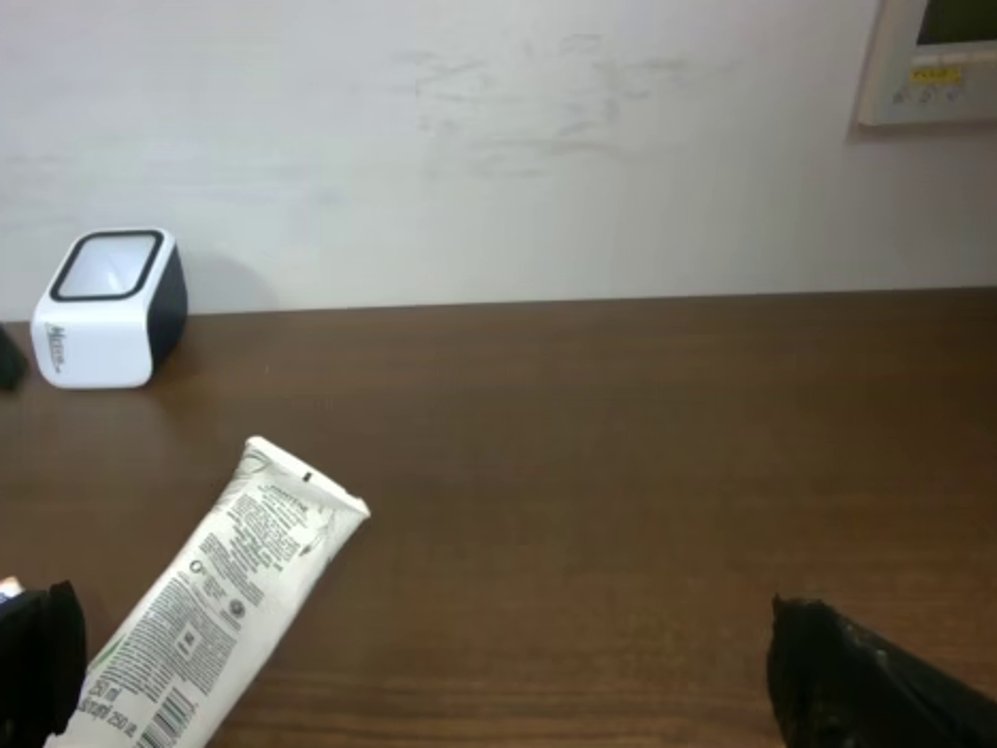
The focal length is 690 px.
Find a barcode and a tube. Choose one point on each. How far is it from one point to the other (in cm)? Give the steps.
Barcode: at (167, 725), depth ≈ 23.9 cm
Tube: at (186, 653), depth ≈ 25.8 cm
Gap across the image ≈ 1.8 cm
Depth gap = 25.8 - 23.9 = 1.9 cm
Distance = √(gap across the image² + depth gap²) = √(1.8² + 1.9²) = 2.6 cm
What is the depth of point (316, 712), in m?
0.277
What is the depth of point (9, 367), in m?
0.240
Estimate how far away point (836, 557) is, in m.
0.334
